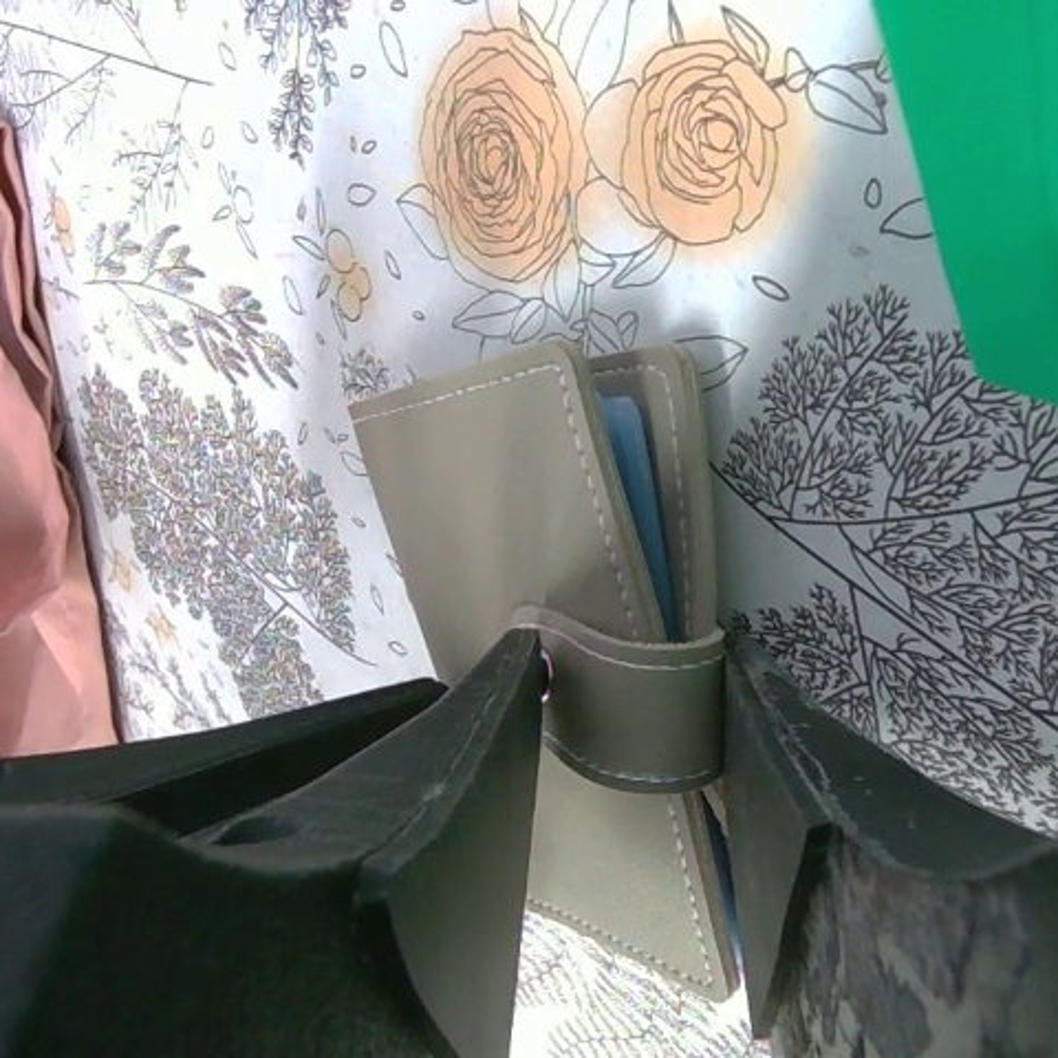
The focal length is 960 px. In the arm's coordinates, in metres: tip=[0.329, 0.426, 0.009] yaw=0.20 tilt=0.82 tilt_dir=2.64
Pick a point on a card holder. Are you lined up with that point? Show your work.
Card holder: at (483, 441)
Spot straight below the gripper: (634, 657)
Gap right in the picture ~ -0.027 m
Gap up in the picture ~ 0.031 m
Picture right, in the arm's axes = (cos(yaw), sin(yaw)) = (cos(0.20), sin(0.20)) = (0.980, 0.199)
Picture up, in the arm's axes = (-sin(yaw), cos(yaw)) = (-0.199, 0.980)
Move = gap right * picture right + gap up * picture up = -0.027 * (0.980, 0.199) + 0.031 * (-0.199, 0.980) = (-0.033, 0.025) m
New position = tip + move = (0.329, 0.426) + (-0.033, 0.025) = (0.296, 0.451) m
Distance to move = sqrt((-0.033)**2 + 0.025**2) = 0.041 m
Lined up (within 0.02 m)? 0.041 >= 0.02, so no
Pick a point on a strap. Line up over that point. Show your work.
Strap: at (633, 706)
Spot straight below the gripper: (634, 657)
Gap right in the picture ~ 0.009 m
Gap up in the picture ~ -0.001 m
Picture right, in the arm's axes = (cos(yaw), sin(yaw)) = (cos(0.20), sin(0.20)) = (0.980, 0.199)
Picture up, in the arm's axes = (-sin(yaw), cos(yaw)) = (-0.199, 0.980)
Move = gap right * picture right + gap up * picture up = 0.009 * (0.980, 0.199) + (-0.001) * (-0.199, 0.980) = (0.009, 0.001) m
New position = tip + move = (0.329, 0.426) + (0.009, 0.001) = (0.338, 0.427) m
Distance to move = sqrt(0.009**2 + 0.001**2) = 0.009 m
Already lined up (within 0.02 m)? 0.009 < 0.02, so yes
